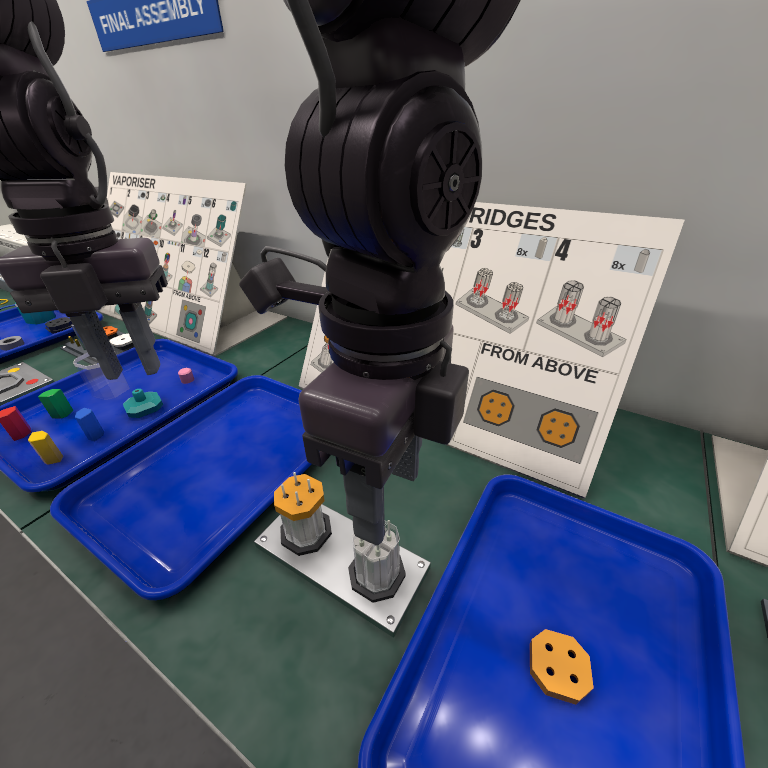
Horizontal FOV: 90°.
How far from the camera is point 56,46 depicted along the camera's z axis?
287 millimetres

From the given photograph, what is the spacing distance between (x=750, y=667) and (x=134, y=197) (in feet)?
3.673

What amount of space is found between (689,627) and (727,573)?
0.082m

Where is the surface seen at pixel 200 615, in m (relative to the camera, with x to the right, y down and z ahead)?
(-0.159, 0.200, 0.332)

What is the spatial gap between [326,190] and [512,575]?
35.4cm

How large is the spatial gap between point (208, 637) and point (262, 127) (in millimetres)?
715

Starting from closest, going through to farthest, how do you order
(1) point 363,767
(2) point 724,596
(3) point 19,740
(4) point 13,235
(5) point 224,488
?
(1) point 363,767 → (2) point 724,596 → (5) point 224,488 → (3) point 19,740 → (4) point 13,235

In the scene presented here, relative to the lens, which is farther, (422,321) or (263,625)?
(263,625)

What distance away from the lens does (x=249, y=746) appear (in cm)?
26.2

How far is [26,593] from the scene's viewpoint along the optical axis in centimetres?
114.7

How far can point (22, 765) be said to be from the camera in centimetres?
83.9

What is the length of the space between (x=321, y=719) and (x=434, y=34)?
0.392 meters

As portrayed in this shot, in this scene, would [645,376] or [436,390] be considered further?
[645,376]

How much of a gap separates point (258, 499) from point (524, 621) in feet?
0.947

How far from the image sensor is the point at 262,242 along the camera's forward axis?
77.0cm

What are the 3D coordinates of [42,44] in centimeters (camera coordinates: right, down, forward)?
(-24.6, -24.5, 27.7)

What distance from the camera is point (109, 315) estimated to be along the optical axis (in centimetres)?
85.0

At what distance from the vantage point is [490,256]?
46.6 cm

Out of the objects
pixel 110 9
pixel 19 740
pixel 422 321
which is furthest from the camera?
pixel 19 740

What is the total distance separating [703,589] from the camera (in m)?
0.335

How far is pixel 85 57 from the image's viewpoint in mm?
772

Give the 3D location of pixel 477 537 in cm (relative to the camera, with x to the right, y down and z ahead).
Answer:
(9.3, 15.3, 38.3)

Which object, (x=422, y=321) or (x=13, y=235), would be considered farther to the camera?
(x=13, y=235)
